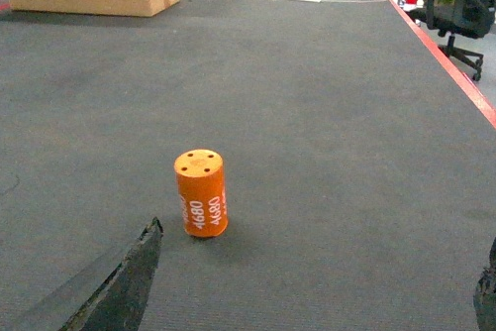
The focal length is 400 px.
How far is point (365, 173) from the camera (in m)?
0.50
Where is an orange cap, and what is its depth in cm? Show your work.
Location: (202, 192)
Edge pixels: (197, 149), (205, 236)
Apparent size = sqrt((205 - 197)^2 + (236 - 149)^2) = 87 px
Actual size: about 8.7 cm
Distance from the camera = focal length * actual size / apparent size = 400 * 8.7 / 87 = 40.0 cm
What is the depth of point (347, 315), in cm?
33.1
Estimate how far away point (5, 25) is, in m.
1.07
